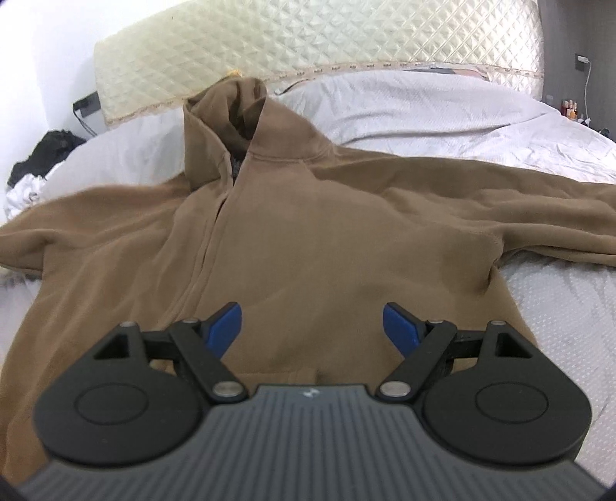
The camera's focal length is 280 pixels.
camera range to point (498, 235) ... 8.8 in
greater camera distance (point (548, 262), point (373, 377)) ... point (548, 262)
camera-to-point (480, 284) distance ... 8.2 in
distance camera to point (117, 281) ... 10.4 in
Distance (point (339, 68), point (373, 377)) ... 36.9 in
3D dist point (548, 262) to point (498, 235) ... 3.6 in
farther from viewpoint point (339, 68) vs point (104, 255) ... point (339, 68)
